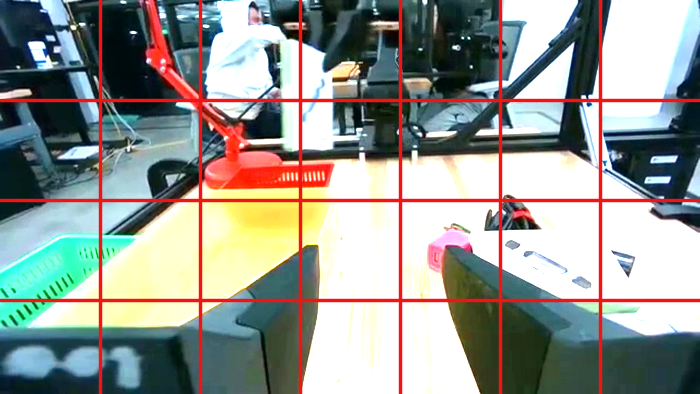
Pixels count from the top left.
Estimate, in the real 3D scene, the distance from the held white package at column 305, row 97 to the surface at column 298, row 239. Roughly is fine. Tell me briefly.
About 0.18 m apart.
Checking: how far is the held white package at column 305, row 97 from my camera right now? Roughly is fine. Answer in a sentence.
The held white package at column 305, row 97 sits about 0.40 m away.
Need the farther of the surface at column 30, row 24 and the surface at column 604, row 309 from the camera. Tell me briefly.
The surface at column 30, row 24, I'd say.
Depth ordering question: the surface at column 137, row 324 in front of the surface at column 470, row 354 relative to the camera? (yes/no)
No.
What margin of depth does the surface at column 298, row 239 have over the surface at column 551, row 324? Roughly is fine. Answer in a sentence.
The surface at column 298, row 239 is 0.40 m farther back.
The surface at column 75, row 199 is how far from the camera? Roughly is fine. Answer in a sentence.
That's 2.94 m.
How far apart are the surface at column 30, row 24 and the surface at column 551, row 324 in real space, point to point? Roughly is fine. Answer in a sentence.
My estimate is 5.01 m.
